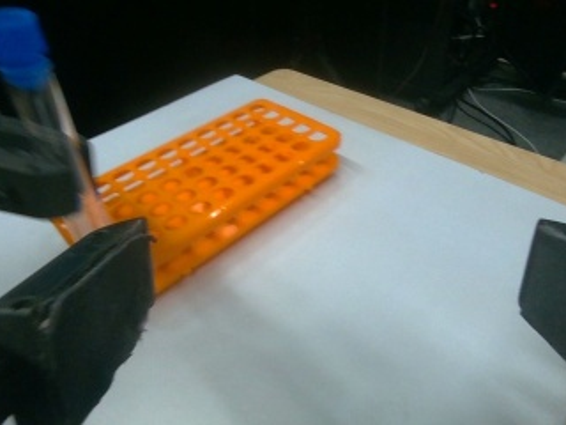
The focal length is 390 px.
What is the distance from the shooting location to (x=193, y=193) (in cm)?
32.0

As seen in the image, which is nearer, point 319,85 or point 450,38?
point 319,85

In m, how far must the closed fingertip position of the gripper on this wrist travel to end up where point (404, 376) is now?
0.170

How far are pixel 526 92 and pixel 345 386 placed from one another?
77.70 inches

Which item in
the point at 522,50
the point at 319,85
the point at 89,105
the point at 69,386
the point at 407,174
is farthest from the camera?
the point at 522,50

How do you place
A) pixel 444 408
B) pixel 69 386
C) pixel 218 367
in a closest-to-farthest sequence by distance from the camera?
pixel 69 386 < pixel 444 408 < pixel 218 367

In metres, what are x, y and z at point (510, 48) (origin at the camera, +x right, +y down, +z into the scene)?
(1.028, -0.740, 1.691)

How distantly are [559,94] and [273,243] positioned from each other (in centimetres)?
191.4

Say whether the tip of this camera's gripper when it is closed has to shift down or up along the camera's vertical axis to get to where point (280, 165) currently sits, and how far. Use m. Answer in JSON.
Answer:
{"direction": "up", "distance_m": 0.047}

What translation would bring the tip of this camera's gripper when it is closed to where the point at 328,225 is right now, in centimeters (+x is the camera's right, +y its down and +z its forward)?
(2.7, 0.5, 22.9)

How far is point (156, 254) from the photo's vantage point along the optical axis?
27.4 cm

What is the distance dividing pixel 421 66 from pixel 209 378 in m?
1.491

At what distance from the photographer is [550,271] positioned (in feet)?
0.244

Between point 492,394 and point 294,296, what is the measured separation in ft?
0.463

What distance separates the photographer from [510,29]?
66.26 inches

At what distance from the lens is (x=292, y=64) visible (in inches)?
64.02

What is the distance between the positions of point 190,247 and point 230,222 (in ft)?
0.133

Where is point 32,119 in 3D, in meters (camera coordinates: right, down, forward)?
(-0.089, -0.033, 0.138)

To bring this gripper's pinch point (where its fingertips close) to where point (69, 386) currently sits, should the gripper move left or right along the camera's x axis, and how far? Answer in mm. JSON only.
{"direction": "left", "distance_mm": 44}

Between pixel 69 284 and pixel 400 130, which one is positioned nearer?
pixel 69 284

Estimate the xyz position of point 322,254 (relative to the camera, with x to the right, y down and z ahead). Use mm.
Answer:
(33, 34, 318)

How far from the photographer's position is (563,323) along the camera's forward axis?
0.236 ft

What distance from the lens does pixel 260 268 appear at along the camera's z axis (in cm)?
31.4

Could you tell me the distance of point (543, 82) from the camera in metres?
1.437

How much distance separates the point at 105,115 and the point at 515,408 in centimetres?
116.3

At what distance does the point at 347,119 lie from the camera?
0.473 m

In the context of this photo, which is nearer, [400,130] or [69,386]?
[69,386]
